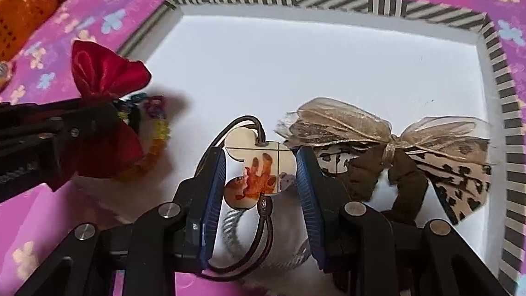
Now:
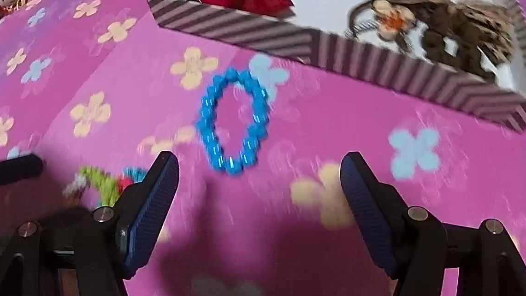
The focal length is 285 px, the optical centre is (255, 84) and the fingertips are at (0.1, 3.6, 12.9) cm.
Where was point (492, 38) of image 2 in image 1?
[455, 183]
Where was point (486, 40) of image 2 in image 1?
[448, 183]
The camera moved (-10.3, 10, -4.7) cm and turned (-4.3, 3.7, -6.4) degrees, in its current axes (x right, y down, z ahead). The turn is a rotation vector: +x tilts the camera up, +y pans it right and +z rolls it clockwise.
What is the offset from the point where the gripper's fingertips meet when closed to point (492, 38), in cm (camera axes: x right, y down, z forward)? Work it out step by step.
In image 1: (455, 183)
Lens distortion: too large to triangulate
Estimated depth ≈ 18.2 cm
Right of the camera ≈ 20.8 cm
Down from the camera ≈ -4.0 cm
From the fingertips = (right, down, depth) − fingertips = (20.8, -4.0, 18.2) − (0.1, 3.6, 12.9) = (20.7, -7.6, 5.3) cm
Between the fingers? no
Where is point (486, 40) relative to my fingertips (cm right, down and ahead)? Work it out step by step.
In image 1: (448, 183)
Lens distortion: too large to triangulate
Estimated depth ≈ 18.7 cm
Right of the camera ≈ 20.4 cm
Down from the camera ≈ -3.8 cm
From the fingertips = (right, down, depth) − fingertips = (20.4, -3.8, 18.7) − (0.1, 3.6, 12.9) = (20.3, -7.4, 5.8) cm
Between the fingers? no
